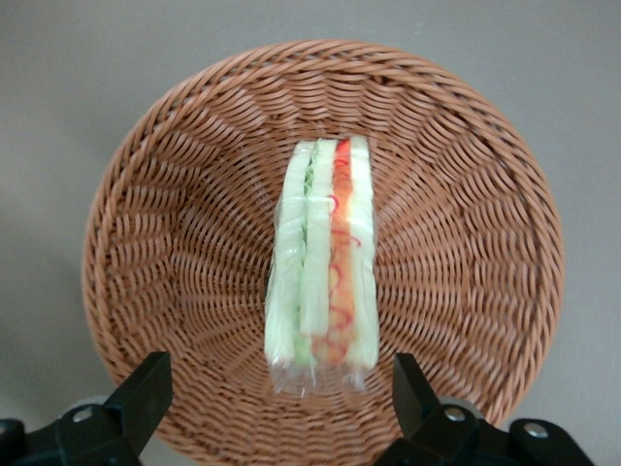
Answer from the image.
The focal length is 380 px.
Question: Is the sandwich at a larger or smaller distance from the camera than the basket at (175, 234)? Say farther or closer.
Answer: Closer

Question: Pretend the robot grabs the basket at (175, 234) and brings it to the sandwich. Does the gripper carry it left or right in the frame?
Answer: Right

